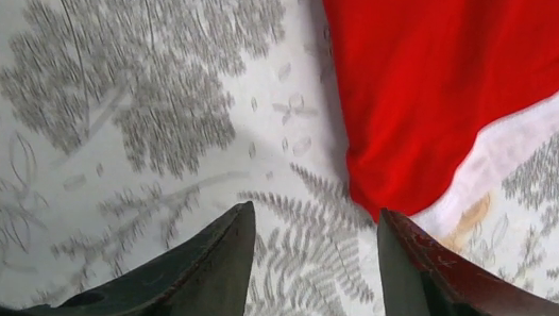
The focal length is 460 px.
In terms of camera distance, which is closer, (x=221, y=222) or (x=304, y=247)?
(x=221, y=222)

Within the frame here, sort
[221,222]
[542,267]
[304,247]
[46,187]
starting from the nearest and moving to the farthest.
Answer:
1. [221,222]
2. [46,187]
3. [304,247]
4. [542,267]

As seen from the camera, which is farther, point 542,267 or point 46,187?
point 542,267

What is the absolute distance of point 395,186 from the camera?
0.22m

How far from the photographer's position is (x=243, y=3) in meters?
0.19

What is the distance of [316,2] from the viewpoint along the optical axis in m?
0.20

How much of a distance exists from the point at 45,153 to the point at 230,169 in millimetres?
75

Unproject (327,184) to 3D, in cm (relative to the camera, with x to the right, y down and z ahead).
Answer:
(2.4, 1.3, 22.5)

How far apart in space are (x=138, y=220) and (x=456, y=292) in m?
0.16

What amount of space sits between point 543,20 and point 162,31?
182 millimetres

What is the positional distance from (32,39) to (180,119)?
0.06m

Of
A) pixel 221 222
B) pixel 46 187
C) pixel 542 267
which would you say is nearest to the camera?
pixel 221 222

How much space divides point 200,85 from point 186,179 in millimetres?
42

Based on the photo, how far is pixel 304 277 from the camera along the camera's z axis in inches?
9.33

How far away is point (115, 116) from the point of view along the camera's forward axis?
19.5 cm

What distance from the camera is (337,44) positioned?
0.19m

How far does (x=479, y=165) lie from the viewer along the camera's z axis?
24.4 centimetres

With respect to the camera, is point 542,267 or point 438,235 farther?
point 542,267

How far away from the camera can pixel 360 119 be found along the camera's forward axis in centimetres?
20.1

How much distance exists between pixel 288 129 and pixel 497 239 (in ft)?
0.49

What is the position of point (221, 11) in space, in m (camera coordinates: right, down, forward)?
(-0.023, -0.061, 0.192)

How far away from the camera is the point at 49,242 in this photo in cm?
20.2

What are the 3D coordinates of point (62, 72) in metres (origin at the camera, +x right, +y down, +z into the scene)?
(-0.084, -0.033, 0.186)
